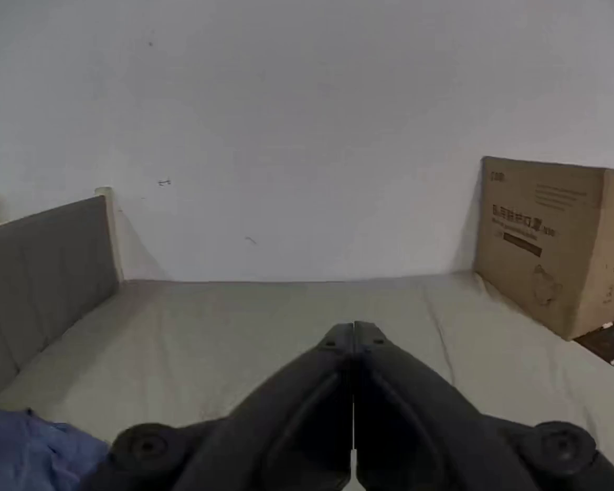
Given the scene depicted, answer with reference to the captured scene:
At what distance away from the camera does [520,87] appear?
3.038 feet

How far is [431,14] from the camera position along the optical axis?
0.850m

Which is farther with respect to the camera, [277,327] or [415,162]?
[415,162]

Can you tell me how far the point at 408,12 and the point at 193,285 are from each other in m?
1.351

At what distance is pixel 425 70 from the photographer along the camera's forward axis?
92.7 cm

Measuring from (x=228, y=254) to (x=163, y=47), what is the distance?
839 mm

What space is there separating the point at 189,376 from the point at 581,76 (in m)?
1.995

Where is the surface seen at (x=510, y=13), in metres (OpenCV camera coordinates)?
(0.865, -1.001, 0.810)

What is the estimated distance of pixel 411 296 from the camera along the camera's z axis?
39.13 inches

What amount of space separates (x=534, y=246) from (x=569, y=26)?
1.219m

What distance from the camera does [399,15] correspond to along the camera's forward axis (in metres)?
0.859

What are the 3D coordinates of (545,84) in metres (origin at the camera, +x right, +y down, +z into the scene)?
(1.072, -0.710, 0.912)

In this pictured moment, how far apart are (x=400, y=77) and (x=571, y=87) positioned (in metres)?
0.949

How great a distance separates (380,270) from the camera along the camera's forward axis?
116.0 cm

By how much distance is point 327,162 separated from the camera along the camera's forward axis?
3.401ft

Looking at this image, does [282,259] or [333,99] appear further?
[282,259]

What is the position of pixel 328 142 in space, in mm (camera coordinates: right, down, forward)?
(73, -363, 1015)

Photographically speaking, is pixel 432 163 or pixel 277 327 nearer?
pixel 277 327

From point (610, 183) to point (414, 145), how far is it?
699 mm

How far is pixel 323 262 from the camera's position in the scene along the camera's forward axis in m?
1.145

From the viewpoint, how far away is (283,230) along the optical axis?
1.107 m
